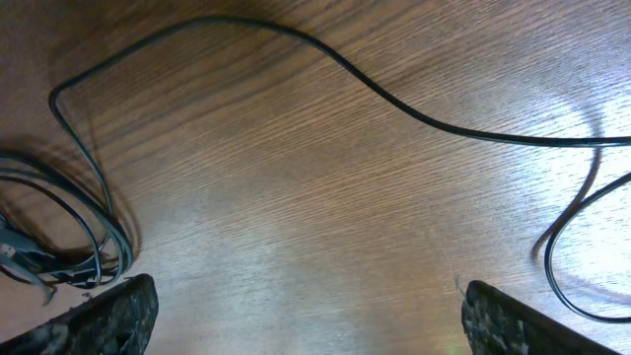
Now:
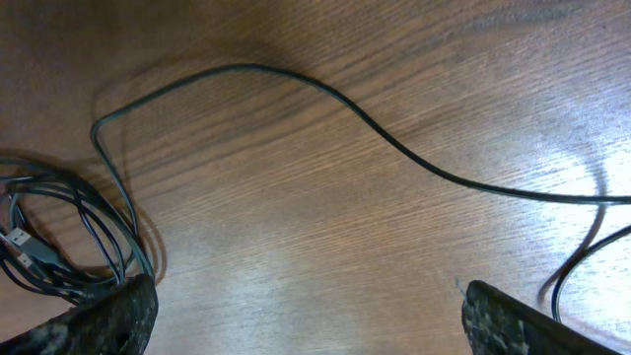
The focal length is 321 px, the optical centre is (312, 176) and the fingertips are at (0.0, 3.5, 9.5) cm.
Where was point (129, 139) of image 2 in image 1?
[95, 102]
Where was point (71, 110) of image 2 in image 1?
[32, 70]
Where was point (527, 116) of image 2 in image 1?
[525, 57]
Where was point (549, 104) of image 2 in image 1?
[549, 42]
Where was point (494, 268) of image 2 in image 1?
[487, 225]
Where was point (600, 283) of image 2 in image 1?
[594, 235]
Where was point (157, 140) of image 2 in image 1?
[127, 101]
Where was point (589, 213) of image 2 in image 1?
[585, 163]
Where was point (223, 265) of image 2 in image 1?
[209, 233]
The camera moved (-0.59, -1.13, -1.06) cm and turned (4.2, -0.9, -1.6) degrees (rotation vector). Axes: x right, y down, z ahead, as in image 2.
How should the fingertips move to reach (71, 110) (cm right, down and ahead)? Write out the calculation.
In image 1: (32, 70)
Lens distortion: small
With the camera's turn undone = (32, 70) rotated by (-4.2, 0.9, 1.6) degrees = (49, 89)
Parallax in x = 49 - 71 = -22 px
Pixels from centre = 49 - 312 = -263 px
Depth = (focal length * move right - pixels from centre * move ahead) / parallax = (321 * (-0.59) - (-263) * (-1.06)) / (-22) = (-189.39 - 278.78) / (-22) = -468.17 / (-22) = 21.3 cm
Right of the camera ≈ -16.2 cm
Down from the camera ≈ -4.4 cm
From the fingertips = (right, down, depth) - fingertips = (-16.2, -4.4, 21.3) - (0.0, 3.5, 9.5) = (-16.2, -7.9, 11.8) cm
Is that point where the fingertips would close? no
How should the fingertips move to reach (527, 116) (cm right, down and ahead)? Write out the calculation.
In image 1: (525, 57)
Lens distortion: small
With the camera's turn undone = (525, 57) rotated by (-4.2, 0.9, 1.6) degrees = (530, 88)
Parallax in y = 88 - 116 = -28 px
Pixels from centre = 88 - 176 = -88 px
Depth = (focal length * move down - pixels from centre * move ahead) / parallax = (321 * (-1.13) - (-88) * (-1.06)) / (-28) = (-362.73 - 93.28) / (-28) = -456.01 / (-28) = 16.3 cm
Right of the camera ≈ 11.1 cm
Down from the camera ≈ -3.1 cm
From the fingertips = (right, down, depth) - fingertips = (11.1, -3.1, 16.3) - (0.0, 3.5, 9.5) = (11.1, -6.6, 6.8) cm
Is that point where the fingertips would close? no
